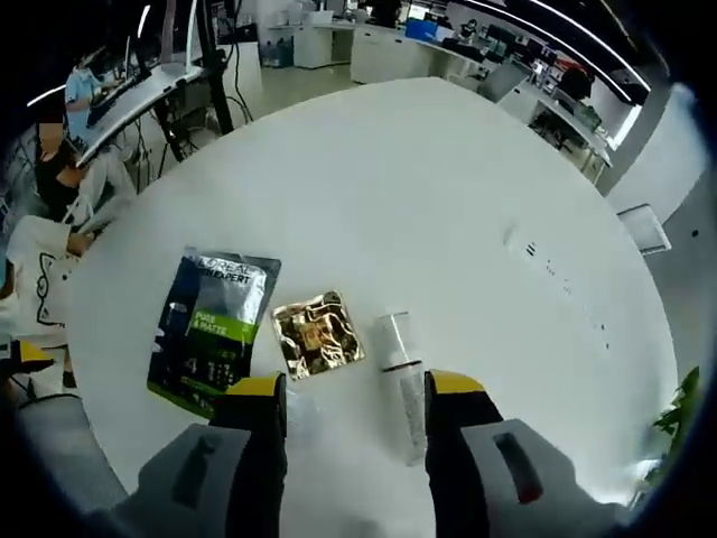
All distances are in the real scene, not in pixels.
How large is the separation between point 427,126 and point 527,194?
22.2 centimetres

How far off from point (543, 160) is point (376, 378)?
61.7cm

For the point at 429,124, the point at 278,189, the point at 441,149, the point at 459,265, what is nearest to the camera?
the point at 459,265

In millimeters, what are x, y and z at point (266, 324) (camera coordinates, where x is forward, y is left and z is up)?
(191, 77, -47)

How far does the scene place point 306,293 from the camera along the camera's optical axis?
0.684ft

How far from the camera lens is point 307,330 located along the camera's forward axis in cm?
19.2

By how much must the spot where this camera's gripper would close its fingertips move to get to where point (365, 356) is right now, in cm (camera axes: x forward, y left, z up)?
(5.9, 0.3, -1.6)

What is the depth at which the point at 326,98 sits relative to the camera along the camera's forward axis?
40.5cm

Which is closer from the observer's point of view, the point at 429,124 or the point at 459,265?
the point at 459,265

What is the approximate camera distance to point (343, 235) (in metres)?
0.240

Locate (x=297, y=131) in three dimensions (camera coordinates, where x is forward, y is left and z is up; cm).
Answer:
(33.0, 9.4, 22.5)

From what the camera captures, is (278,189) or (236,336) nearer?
(236,336)

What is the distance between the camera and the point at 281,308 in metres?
0.199

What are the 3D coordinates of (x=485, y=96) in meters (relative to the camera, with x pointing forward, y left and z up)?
(1.140, -0.915, 1.215)

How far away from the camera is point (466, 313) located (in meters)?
0.210

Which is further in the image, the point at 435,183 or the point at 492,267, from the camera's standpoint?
the point at 435,183

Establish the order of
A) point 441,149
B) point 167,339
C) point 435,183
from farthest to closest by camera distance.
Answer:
point 441,149 > point 435,183 > point 167,339

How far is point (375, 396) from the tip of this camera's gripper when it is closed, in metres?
0.064

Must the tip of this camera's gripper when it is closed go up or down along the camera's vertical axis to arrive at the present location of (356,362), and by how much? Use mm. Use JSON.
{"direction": "down", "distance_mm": 20}

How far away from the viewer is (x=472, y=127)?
1.332 ft

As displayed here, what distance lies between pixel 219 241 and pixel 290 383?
6.49 inches

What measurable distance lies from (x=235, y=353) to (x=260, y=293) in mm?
60

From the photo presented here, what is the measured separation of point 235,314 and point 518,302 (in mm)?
290

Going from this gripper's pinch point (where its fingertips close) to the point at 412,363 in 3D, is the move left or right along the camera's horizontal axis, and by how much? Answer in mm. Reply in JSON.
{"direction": "right", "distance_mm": 31}

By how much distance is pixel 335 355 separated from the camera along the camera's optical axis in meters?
0.184

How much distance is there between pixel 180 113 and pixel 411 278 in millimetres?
2834

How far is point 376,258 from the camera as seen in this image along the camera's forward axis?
0.230 meters
